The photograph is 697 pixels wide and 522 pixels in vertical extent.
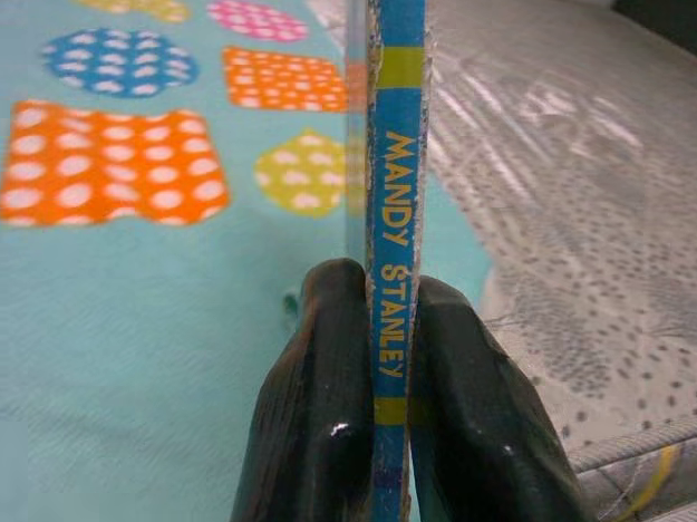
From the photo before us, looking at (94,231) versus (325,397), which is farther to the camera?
(94,231)

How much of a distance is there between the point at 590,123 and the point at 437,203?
0.41 m

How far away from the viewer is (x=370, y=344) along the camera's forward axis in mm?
73

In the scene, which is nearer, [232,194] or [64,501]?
[64,501]

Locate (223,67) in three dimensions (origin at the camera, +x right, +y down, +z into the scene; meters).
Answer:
(-0.129, -0.200, 0.469)

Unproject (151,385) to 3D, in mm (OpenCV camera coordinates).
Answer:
(-93, 59, 214)

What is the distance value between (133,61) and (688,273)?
0.55 meters

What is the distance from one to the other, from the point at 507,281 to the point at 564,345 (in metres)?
0.06

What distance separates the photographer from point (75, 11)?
0.47 metres

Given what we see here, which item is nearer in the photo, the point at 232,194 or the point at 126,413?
the point at 126,413

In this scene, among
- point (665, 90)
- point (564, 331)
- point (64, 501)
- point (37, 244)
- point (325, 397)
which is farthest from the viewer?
point (665, 90)

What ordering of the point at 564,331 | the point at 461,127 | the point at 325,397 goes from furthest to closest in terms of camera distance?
1. the point at 461,127
2. the point at 564,331
3. the point at 325,397

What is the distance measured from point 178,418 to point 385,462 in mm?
155

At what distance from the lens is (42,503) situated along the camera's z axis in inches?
6.79

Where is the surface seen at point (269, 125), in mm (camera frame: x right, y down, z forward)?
(-71, -122, 408)

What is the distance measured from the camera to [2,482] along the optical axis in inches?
6.86

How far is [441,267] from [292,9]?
1.718ft

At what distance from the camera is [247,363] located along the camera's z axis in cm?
23.3

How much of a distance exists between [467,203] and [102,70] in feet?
1.13

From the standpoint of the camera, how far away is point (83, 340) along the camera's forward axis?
8.73 inches

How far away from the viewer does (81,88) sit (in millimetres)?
376

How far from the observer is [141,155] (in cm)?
33.4

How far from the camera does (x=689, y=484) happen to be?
0.28m
